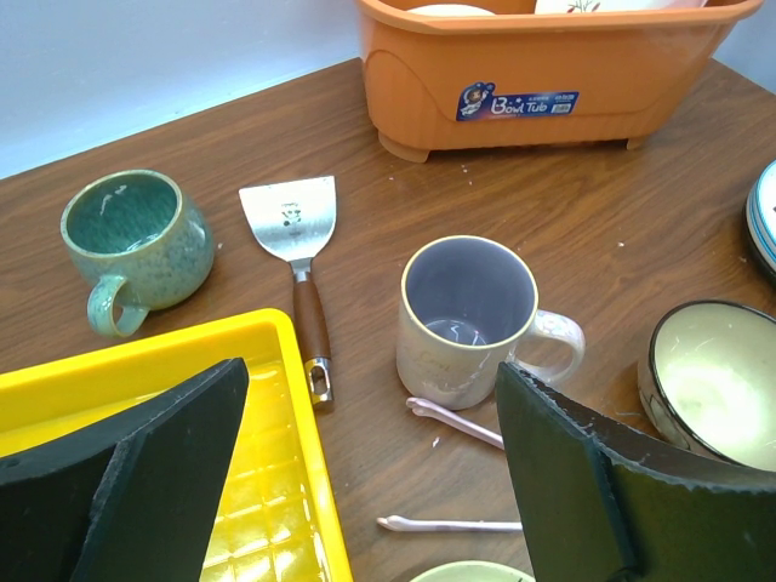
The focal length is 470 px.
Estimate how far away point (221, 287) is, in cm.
42.9
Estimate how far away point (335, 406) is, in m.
0.372
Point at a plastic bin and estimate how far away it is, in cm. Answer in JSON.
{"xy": [545, 72], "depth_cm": 42.6}
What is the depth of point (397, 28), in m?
0.389
